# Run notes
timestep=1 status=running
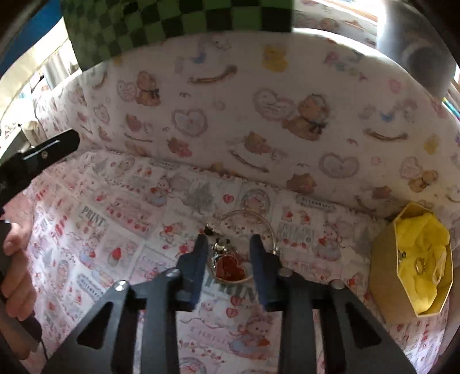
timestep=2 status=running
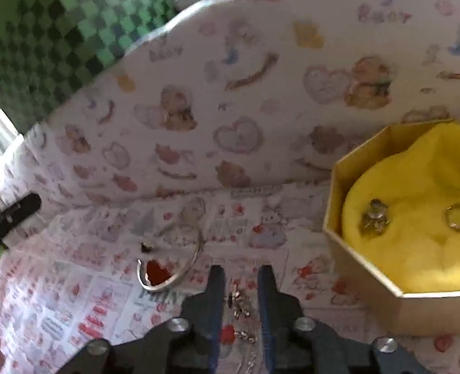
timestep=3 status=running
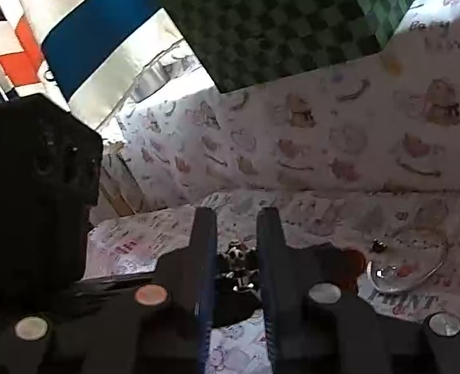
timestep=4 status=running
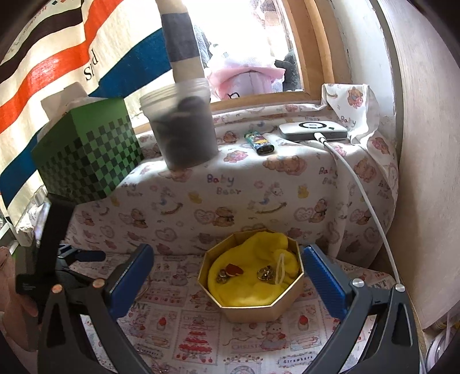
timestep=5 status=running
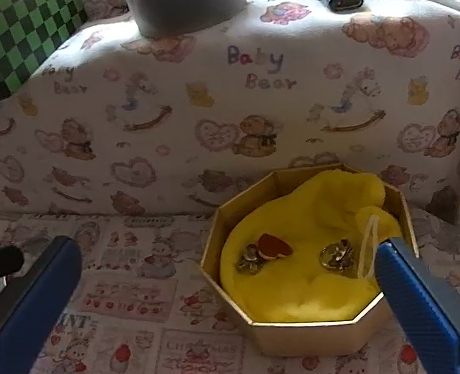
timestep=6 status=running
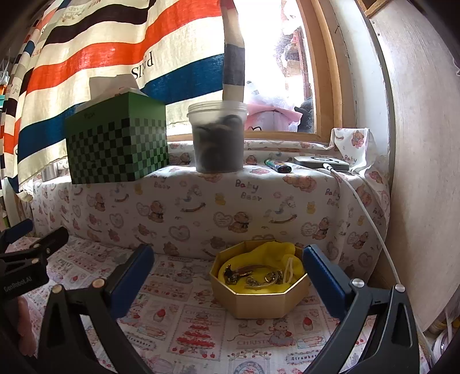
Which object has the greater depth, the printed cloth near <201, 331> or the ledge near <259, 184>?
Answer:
The ledge.
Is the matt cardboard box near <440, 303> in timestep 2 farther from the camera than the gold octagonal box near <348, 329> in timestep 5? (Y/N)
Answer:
N.
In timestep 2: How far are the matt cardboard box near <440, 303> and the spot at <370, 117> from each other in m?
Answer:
Roughly 0.119m.
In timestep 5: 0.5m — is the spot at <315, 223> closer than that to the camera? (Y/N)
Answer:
Y.
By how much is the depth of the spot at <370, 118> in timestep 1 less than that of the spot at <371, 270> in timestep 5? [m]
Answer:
0.099m.
